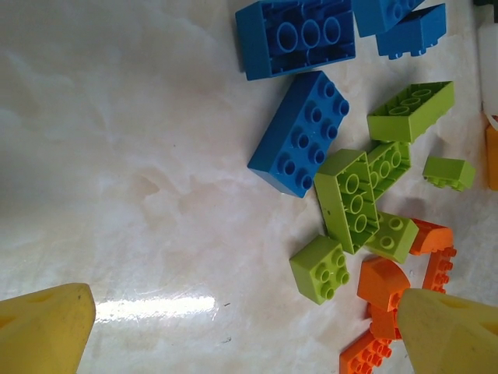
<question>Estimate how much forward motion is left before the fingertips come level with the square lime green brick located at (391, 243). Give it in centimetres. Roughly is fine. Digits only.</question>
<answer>12</answer>
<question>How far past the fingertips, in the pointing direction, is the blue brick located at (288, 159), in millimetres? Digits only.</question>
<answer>78</answer>
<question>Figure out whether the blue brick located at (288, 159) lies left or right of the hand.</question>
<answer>right</answer>
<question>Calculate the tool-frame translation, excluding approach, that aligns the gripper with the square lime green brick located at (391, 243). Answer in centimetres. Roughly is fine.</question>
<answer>11 right, 6 down</answer>
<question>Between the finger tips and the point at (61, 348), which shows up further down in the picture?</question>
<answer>the point at (61, 348)</answer>
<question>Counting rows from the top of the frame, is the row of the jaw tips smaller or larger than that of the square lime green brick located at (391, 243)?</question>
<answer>larger</answer>
